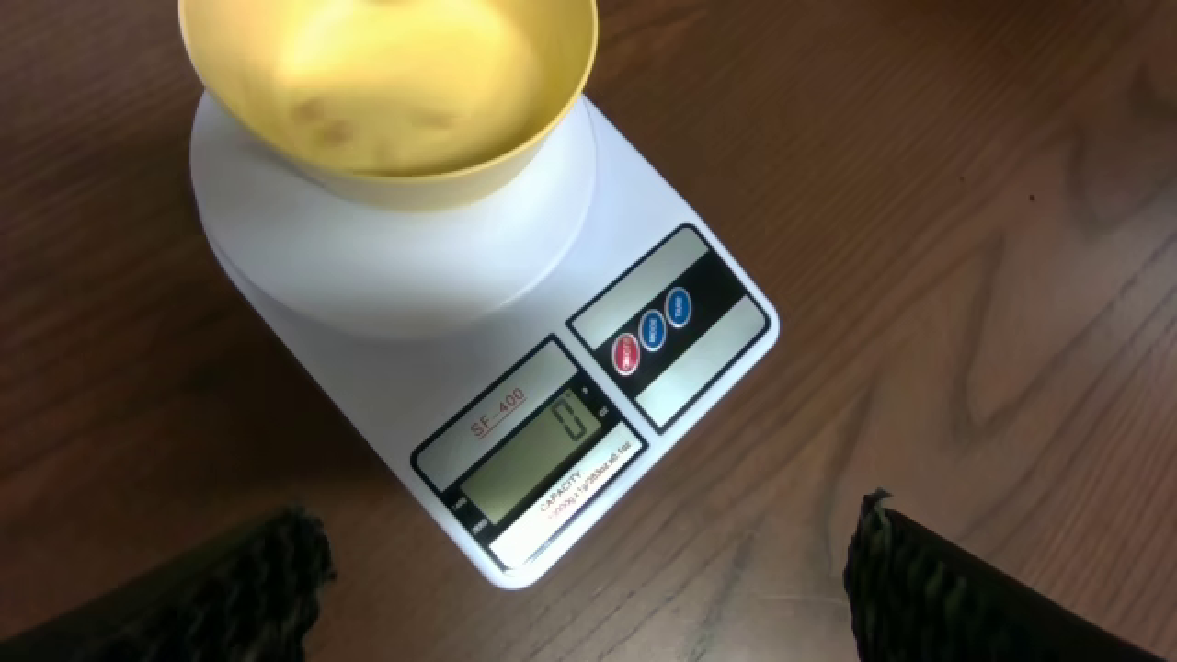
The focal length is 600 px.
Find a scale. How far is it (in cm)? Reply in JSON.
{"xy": [525, 330], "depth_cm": 21.8}
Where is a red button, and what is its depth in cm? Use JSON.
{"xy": [628, 350], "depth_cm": 22.6}
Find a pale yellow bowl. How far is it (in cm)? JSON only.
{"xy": [407, 94], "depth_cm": 21.2}
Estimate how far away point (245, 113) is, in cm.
17.0
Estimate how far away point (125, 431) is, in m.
0.208
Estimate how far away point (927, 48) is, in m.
0.318
